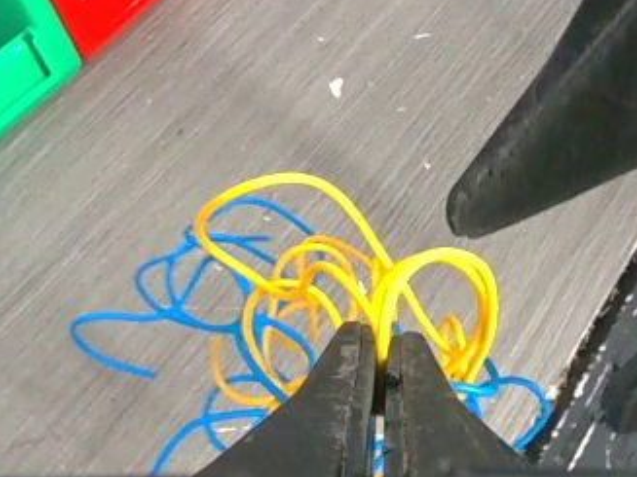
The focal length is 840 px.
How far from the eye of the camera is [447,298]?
432mm

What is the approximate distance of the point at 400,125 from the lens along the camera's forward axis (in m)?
0.449

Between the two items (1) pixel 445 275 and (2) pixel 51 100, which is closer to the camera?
(2) pixel 51 100

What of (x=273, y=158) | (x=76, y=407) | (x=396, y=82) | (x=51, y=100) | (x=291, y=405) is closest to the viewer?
(x=291, y=405)

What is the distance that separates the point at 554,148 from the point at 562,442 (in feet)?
0.955

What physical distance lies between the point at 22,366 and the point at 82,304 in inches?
1.38

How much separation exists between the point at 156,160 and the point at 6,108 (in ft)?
0.242

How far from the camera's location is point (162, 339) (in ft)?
1.247

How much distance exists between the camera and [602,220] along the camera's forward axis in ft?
1.573

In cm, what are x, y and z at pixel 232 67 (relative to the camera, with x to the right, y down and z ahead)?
(-4.2, -8.5, 42.4)

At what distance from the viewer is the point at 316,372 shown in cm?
11.7

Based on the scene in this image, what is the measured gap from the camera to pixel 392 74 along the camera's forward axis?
0.455m

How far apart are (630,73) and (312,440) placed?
0.125 meters

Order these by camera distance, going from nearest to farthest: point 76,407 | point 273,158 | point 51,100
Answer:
point 76,407 → point 51,100 → point 273,158

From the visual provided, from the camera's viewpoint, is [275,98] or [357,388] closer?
[357,388]

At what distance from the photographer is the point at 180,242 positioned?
394 mm

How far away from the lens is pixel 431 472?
3.17 inches

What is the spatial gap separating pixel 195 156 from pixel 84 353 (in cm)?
10.4

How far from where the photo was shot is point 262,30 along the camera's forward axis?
0.435 meters

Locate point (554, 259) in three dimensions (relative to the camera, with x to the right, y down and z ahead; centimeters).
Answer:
(13.2, 1.2, 46.2)

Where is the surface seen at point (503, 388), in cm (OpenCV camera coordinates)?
(9.6, 7.8, 43.0)

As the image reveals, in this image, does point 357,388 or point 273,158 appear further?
point 273,158

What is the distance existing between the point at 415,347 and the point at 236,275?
27.5 cm
